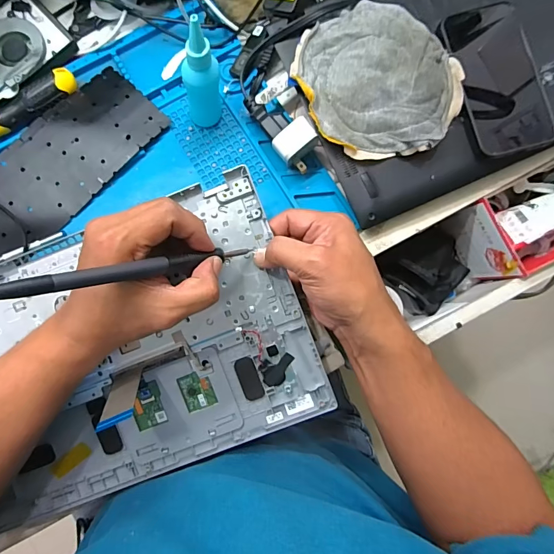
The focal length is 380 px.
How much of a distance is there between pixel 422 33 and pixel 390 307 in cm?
27.9

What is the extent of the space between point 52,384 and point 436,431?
0.299 m

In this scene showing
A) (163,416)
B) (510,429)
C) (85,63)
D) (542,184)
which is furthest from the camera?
(510,429)

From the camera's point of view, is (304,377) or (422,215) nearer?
(304,377)

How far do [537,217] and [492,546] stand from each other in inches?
12.64

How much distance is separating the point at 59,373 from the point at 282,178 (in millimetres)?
282

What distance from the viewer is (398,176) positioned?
40.2 centimetres

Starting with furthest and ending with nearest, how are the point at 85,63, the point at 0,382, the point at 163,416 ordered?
the point at 85,63
the point at 163,416
the point at 0,382

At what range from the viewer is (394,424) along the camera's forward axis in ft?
1.120

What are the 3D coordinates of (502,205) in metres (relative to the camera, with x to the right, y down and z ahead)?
(0.260, -0.084, 0.504)

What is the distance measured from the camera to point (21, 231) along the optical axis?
0.354m

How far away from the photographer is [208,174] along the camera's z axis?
1.322 feet

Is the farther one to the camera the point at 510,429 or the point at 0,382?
the point at 510,429

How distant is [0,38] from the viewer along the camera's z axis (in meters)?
0.372

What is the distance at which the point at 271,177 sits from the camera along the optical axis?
0.409 meters

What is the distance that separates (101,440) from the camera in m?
0.340

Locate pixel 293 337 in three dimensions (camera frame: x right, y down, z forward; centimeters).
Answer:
(1.1, 5.6, 35.9)

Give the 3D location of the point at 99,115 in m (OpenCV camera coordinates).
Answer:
(-0.192, -0.172, 0.384)

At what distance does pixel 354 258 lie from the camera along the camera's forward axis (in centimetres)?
31.2

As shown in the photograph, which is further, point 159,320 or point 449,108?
point 449,108

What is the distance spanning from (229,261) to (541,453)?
3.954 feet

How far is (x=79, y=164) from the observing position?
375 millimetres

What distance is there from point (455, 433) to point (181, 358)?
0.760 feet
